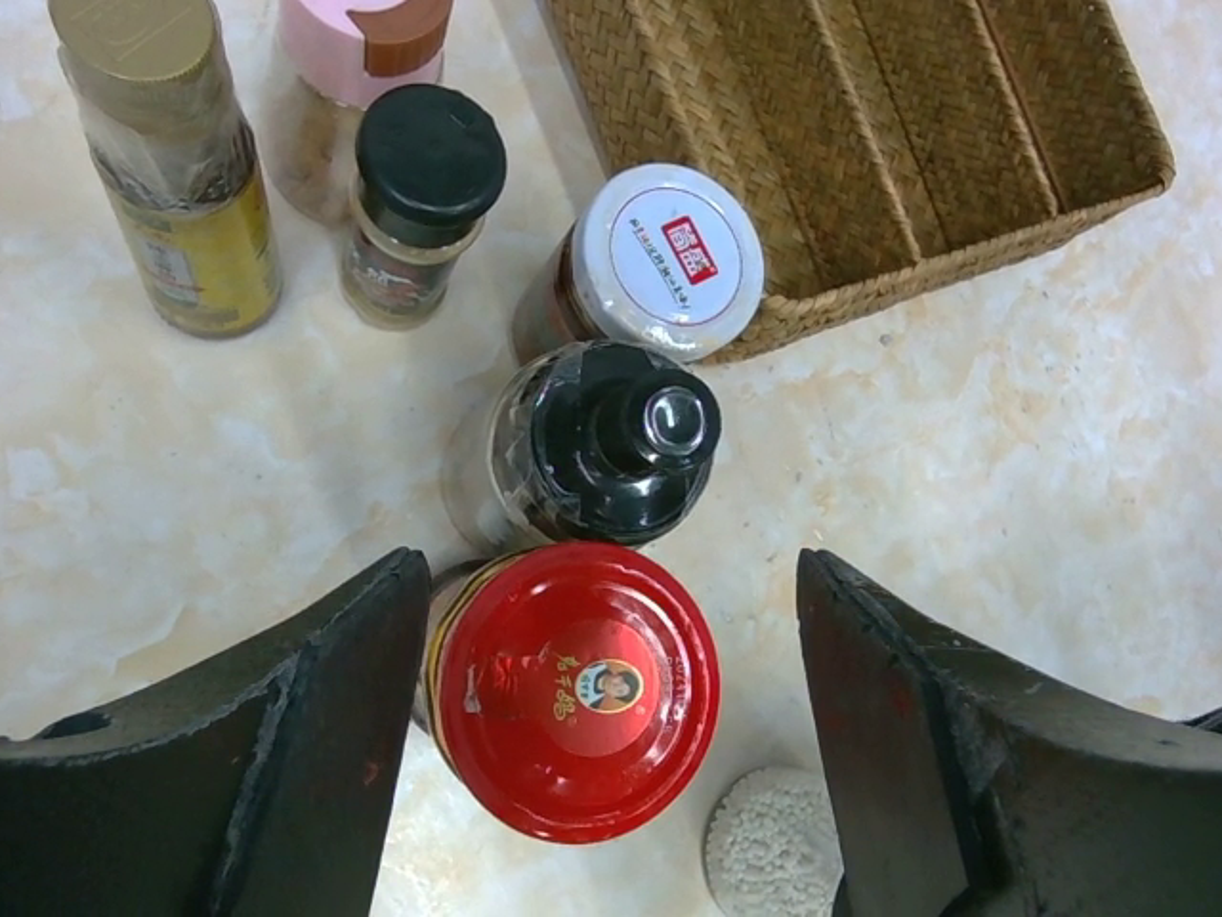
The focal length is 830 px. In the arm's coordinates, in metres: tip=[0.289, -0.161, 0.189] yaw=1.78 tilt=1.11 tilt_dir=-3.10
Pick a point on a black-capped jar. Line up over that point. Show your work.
Black-capped jar: at (430, 151)
Where the gripper would land: (554, 578)
Offset right in the picture ≈ -0.030 m
Offset up in the picture ≈ 0.115 m
Picture right, in the arm's axes = (cos(yaw), sin(yaw)) = (cos(1.78), sin(1.78)) = (-0.208, 0.978)
Picture up, in the arm's axes = (-sin(yaw), cos(yaw)) = (-0.978, -0.208)
Move = offset right · picture right + offset up · picture up = -0.030 · (-0.208, 0.978) + 0.115 · (-0.978, -0.208) = (-0.106, -0.053) m
Goal = tip + move = (0.289, -0.161) + (-0.106, -0.053) = (0.183, -0.214) m
Length of the move = √((-0.106)² + (-0.053)²) = 0.119 m
Lined up before the move (within 0.02 m)? 0.119 ≥ 0.02, so no
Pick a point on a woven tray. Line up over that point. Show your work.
Woven tray: at (925, 132)
Where the gripper would land: (554, 578)
Offset right in the picture ≈ 0.217 m
Offset up in the picture ≈ 0.232 m
Picture right, in the arm's axes = (cos(yaw), sin(yaw)) = (cos(1.78), sin(1.78)) = (-0.208, 0.978)
Picture up, in the arm's axes = (-sin(yaw), cos(yaw)) = (-0.978, -0.208)
Move = offset right · picture right + offset up · picture up = 0.217 · (-0.208, 0.978) + 0.232 · (-0.978, -0.208) = (-0.272, 0.164) m
Goal = tip + move = (0.289, -0.161) + (-0.272, 0.164) = (0.017, 0.003) m
Length of the move = √((-0.272)² + 0.164²) = 0.318 m
Lined up before the move (within 0.02 m)? 0.318 ≥ 0.02, so no
